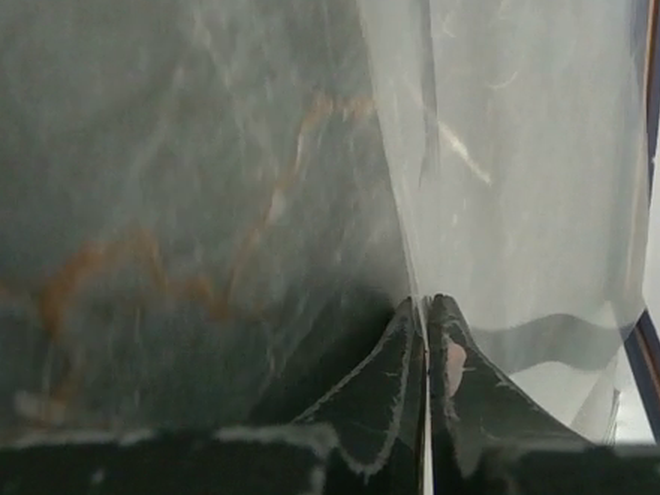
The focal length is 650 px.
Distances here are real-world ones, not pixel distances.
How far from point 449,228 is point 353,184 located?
0.168ft

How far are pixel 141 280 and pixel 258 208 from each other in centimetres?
2.3

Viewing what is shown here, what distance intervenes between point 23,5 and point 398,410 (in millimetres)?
61

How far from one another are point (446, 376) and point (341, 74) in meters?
0.054

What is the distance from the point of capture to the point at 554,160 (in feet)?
0.815

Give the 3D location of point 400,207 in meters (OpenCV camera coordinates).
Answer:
(0.016, -0.009, 0.140)

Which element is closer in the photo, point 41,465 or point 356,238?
point 41,465

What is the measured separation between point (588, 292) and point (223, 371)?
1.034ft

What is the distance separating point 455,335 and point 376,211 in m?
0.032

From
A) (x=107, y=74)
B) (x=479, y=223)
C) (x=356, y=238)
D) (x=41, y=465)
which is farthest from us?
(x=479, y=223)

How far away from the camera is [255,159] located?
97mm

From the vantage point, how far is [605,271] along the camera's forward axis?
1.238 ft

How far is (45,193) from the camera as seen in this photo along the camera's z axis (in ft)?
0.233

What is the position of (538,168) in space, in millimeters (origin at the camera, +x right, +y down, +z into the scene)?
(77, -29, 230)

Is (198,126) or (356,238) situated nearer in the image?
(198,126)

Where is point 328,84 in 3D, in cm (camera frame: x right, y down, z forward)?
(0.0, -2.8, 11.0)

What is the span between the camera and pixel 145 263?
0.084 meters

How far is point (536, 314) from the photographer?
0.863 ft

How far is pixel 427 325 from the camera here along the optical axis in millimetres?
123

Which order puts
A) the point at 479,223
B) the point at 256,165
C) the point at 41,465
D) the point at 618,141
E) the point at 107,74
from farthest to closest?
the point at 618,141 > the point at 479,223 > the point at 256,165 > the point at 107,74 > the point at 41,465

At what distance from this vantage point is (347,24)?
0.111 m

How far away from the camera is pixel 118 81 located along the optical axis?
0.249 ft

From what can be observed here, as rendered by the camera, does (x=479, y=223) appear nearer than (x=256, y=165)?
No
